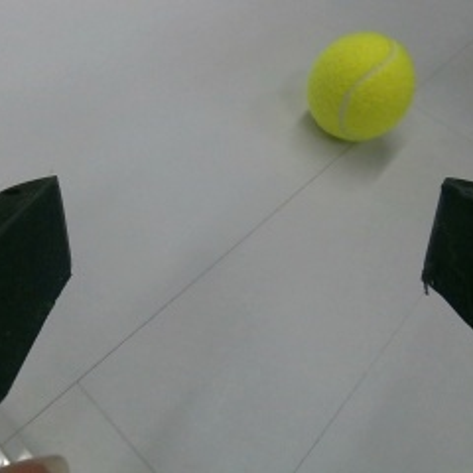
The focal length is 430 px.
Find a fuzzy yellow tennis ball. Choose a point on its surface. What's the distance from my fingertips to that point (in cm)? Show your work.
Where the fingertips would meet: pixel (239, 218), depth ≈ 10.8 cm
Fuzzy yellow tennis ball: pixel (361, 79), depth ≈ 24.8 cm
Forward = object depth - fingertip depth = 24.8 - 10.8 = 14.0 cm
Right of the fingertips ≈ 7.7 cm
Down from the fingertips ≈ -8.7 cm
Distance = sqrt(forward^2 + right^2 + down^2) = sqrt(14.0^2 + 7.7^2 + (-8.7)^2) = 18.2 cm
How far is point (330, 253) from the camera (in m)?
0.244
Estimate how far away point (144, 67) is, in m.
0.318
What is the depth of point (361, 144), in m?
0.301
